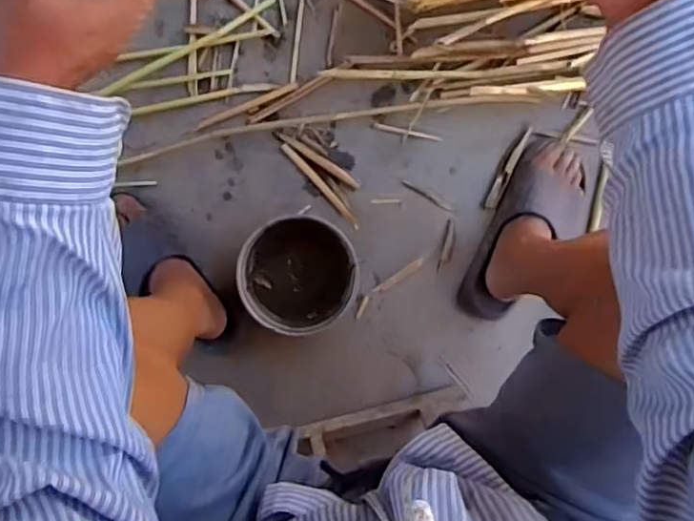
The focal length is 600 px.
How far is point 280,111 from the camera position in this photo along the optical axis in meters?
0.86

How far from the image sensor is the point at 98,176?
32.4 centimetres

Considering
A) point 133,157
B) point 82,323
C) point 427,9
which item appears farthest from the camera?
point 133,157

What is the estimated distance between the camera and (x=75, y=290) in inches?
12.83

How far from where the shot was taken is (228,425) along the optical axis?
20.21 inches

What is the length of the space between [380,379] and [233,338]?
22.7cm

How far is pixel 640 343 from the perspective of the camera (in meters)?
0.39

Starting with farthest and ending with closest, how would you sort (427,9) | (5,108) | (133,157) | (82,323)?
1. (133,157)
2. (427,9)
3. (82,323)
4. (5,108)

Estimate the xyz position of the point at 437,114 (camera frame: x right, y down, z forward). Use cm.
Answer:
(13.0, -20.9, 87.9)

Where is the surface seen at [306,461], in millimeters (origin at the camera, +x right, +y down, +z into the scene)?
(-37, 186, 540)

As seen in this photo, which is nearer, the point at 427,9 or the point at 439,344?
the point at 427,9

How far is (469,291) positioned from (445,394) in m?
0.16

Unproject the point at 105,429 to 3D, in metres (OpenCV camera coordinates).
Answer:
(-0.141, 0.099, 0.341)

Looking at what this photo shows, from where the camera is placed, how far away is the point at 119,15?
0.30 m

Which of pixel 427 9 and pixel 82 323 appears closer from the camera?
pixel 82 323

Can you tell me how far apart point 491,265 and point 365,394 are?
0.866 ft

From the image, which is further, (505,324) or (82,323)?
(505,324)

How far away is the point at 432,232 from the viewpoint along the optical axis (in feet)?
2.90

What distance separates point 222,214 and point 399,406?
38.3 cm

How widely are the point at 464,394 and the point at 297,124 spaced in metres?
0.47

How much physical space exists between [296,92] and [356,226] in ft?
0.68

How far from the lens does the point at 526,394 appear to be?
1.738ft

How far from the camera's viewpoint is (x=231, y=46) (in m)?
0.84
